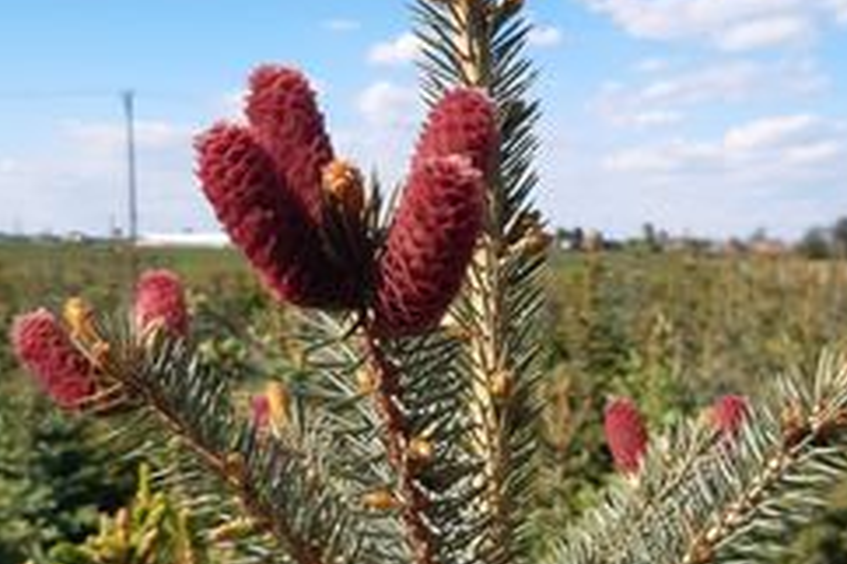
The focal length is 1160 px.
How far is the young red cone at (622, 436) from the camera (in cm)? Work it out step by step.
Edge pixels: (618, 397), (633, 472)
Real size ≈ 2.8 cm
Size in pixels = √((633 - 618)² + (472 - 397)²) = 76 px
Distance = focal length × real size / size in pixels = 1160 × 2.8 / 76 = 42.7 cm
